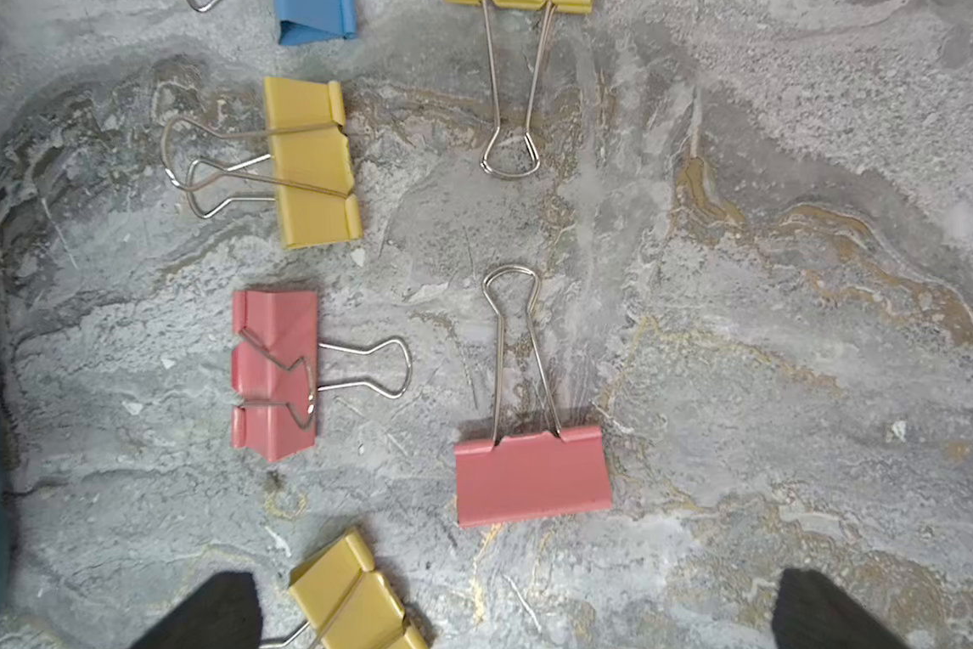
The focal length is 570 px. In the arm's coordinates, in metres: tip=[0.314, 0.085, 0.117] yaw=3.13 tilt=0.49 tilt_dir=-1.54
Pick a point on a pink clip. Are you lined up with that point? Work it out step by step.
Pink clip: pixel (534, 476)
Going straight down, the gripper lands at: (531, 443)
Error right in the picture ≈ 0.001 m
Error up in the picture ≈ -0.009 m
Picture right, in the arm's axes = (cos(yaw), sin(yaw)) = (cos(3.13), sin(3.13)) = (-1.000, 0.012)
Picture up, in the arm's axes = (-sin(yaw), cos(yaw)) = (-0.012, -1.000)
Move = error right × picture right + error up × picture up = 0.001 × (-1.000, 0.012) + (-0.009) × (-0.012, -1.000) = (-0.001, 0.009) m
Target = tip + move = (0.314, 0.085) + (-0.001, 0.009) = (0.313, 0.094) m
Distance to move = √((-0.001)² + 0.009²) = 0.009 m
Lined up (within 0.02 m)? 0.009 < 0.02, so yes
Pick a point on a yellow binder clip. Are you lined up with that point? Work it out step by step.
Yellow binder clip: pixel (308, 149)
Going straight down, the gripper lands at: (531, 443)
Error right in the picture ≈ -0.074 m
Error up in the picture ≈ 0.091 m
Picture right, in the arm's axes = (cos(yaw), sin(yaw)) = (cos(3.13), sin(3.13)) = (-1.000, 0.012)
Picture up, in the arm's axes = (-sin(yaw), cos(yaw)) = (-0.012, -1.000)
Move = error right × picture right + error up × picture up = -0.074 × (-1.000, 0.012) + 0.091 × (-0.012, -1.000) = (0.073, -0.092) m
Target = tip + move = (0.314, 0.085) + (0.073, -0.092) = (0.387, -0.007) m
Distance to move = √(0.073² + (-0.092)²) = 0.117 m
Lined up (within 0.02 m)? 0.117 ≥ 0.02, so no
